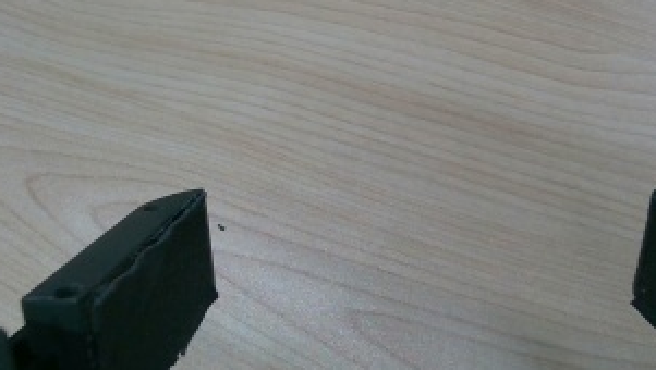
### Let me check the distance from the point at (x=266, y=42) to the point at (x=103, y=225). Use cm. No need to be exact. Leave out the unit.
9

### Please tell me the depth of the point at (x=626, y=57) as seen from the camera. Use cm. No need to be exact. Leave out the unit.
17

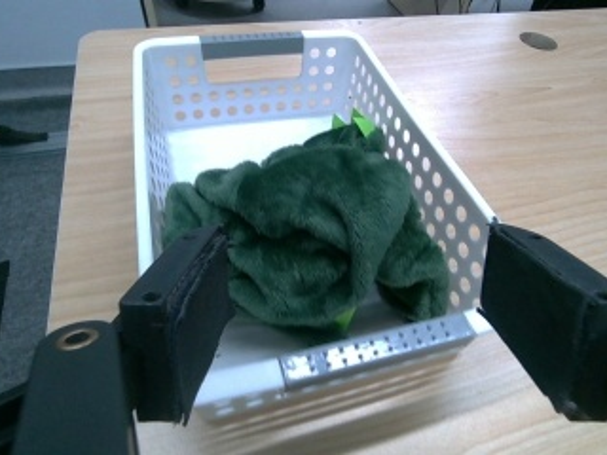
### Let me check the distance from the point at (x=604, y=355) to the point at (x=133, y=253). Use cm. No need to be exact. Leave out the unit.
26

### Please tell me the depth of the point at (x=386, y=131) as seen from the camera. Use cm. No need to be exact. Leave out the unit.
30

